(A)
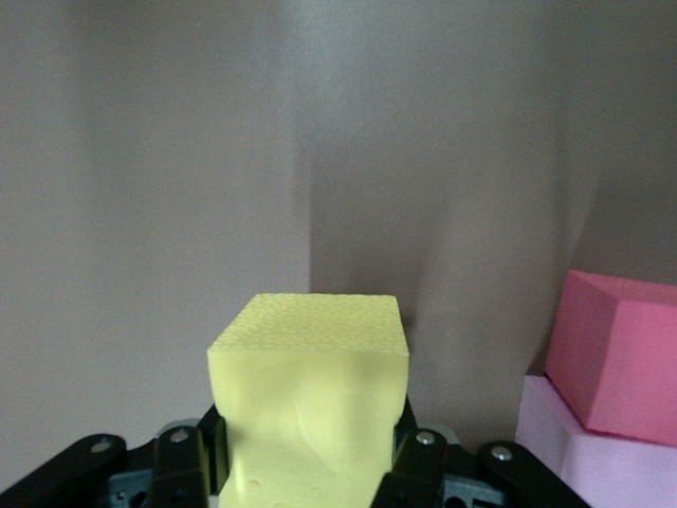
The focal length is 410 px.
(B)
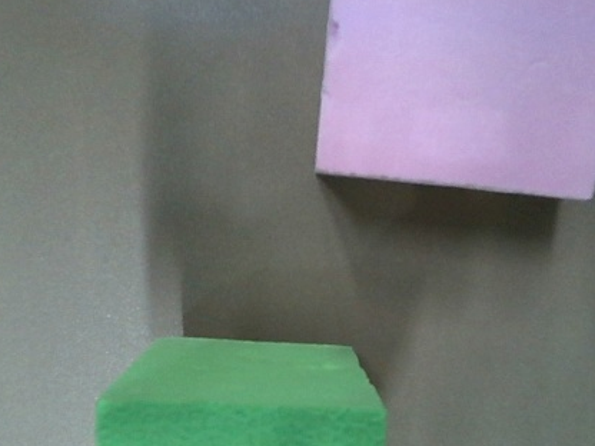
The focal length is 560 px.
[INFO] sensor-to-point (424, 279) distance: 18.0 cm.
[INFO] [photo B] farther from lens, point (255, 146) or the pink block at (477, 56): Point (255, 146).
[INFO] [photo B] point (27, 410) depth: 18.7 cm.
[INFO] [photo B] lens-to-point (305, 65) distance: 17.4 cm.
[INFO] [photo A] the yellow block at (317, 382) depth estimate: 12.2 cm.
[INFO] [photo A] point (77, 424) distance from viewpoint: 26.6 cm.
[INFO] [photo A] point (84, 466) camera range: 10.1 cm.
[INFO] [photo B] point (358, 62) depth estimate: 11.9 cm.
